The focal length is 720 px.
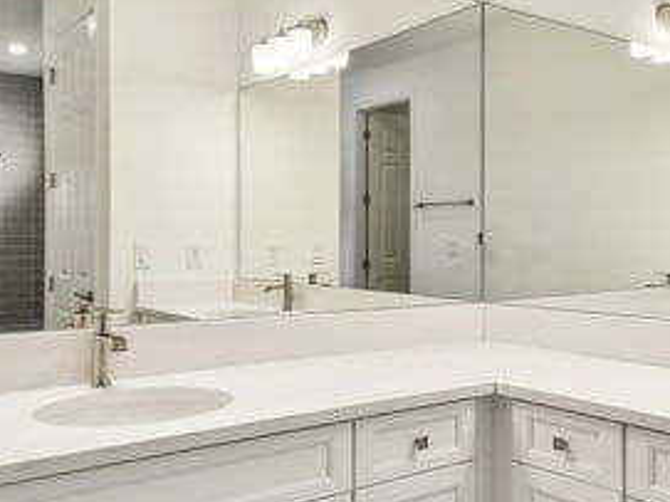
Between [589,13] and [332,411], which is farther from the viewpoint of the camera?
[589,13]

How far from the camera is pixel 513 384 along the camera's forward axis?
170 centimetres

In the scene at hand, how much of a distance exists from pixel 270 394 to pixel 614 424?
2.40 feet

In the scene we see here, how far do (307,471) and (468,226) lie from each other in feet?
4.27

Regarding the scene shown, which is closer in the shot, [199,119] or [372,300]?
[199,119]

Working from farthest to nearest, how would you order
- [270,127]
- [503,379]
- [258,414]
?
1. [270,127]
2. [503,379]
3. [258,414]

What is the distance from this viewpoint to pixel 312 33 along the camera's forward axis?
2156 millimetres

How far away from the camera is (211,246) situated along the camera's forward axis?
1.94 metres

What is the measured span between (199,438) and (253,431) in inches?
4.4

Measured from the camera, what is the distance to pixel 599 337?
7.06 ft

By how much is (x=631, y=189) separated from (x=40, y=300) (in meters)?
1.69

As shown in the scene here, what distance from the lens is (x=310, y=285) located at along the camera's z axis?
2154 millimetres

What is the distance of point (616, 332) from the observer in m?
2.11

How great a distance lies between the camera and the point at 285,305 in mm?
2084

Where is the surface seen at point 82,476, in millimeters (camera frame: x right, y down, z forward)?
(-409, 362, 1176)

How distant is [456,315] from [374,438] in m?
0.99

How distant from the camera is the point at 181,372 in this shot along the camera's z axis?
1827mm

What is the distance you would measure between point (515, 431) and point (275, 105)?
3.69ft

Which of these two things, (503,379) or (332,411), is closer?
(332,411)

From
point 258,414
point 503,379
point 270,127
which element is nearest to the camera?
point 258,414

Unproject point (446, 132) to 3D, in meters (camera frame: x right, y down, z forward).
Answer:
(0.39, -0.42, 2.50)

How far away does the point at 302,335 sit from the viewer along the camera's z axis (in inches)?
82.3

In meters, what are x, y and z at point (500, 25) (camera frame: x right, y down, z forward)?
(0.58, -0.79, 2.48)
